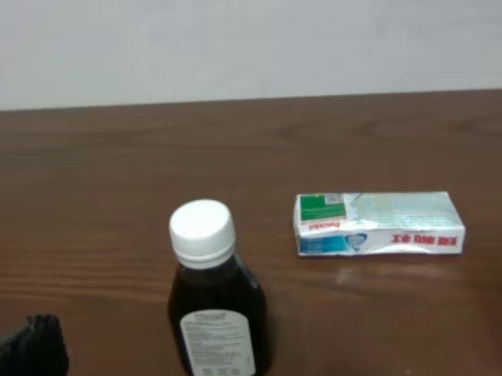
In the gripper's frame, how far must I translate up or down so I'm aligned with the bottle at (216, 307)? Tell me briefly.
Shift 9.2 cm down.
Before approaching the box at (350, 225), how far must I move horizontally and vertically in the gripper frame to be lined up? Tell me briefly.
Go 5.4 cm right and 11.1 cm down.
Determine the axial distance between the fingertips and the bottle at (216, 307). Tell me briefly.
10.7 cm.
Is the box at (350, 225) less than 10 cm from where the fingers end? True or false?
False
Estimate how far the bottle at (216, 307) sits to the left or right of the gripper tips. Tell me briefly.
Estimate: 2.9 cm left.
